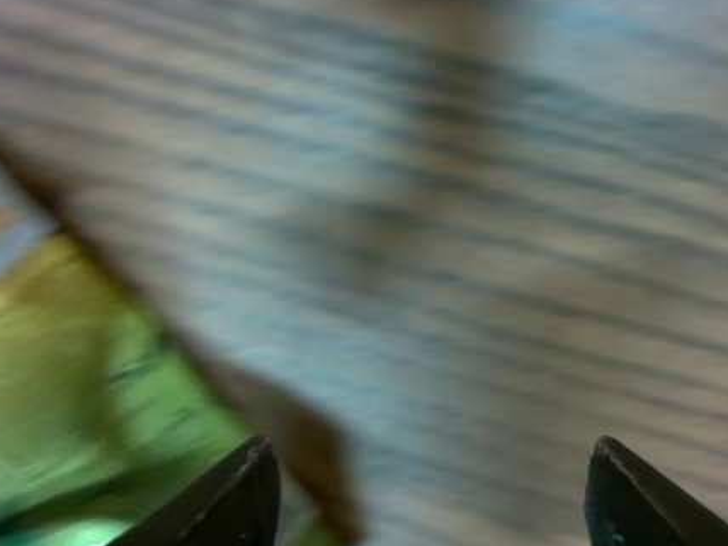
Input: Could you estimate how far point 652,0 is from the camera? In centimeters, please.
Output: About 9.0 cm
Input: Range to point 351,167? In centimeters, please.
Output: About 10.8 cm
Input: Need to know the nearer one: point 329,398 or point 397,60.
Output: Point 397,60
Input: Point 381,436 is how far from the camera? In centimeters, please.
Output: About 13.1 cm
